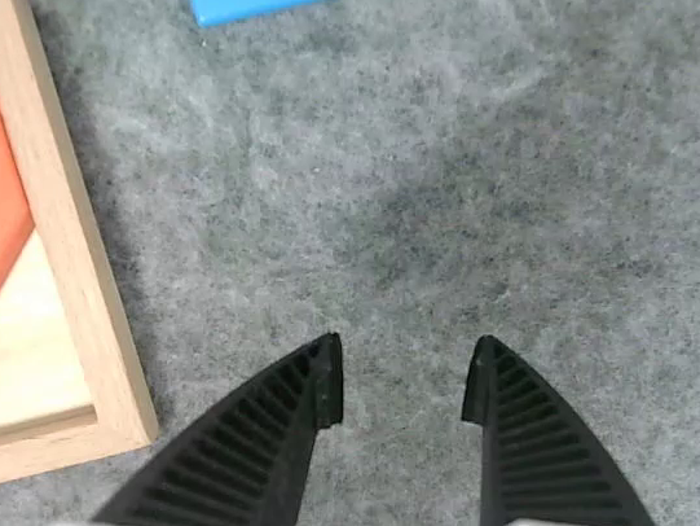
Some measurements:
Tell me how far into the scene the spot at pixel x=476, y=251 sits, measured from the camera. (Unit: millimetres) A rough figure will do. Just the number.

153

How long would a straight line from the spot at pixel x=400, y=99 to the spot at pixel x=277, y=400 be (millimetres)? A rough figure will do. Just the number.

81

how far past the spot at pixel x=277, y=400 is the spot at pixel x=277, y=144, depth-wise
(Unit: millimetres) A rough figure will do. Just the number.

42

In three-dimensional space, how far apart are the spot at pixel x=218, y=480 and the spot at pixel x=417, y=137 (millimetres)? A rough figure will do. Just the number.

95

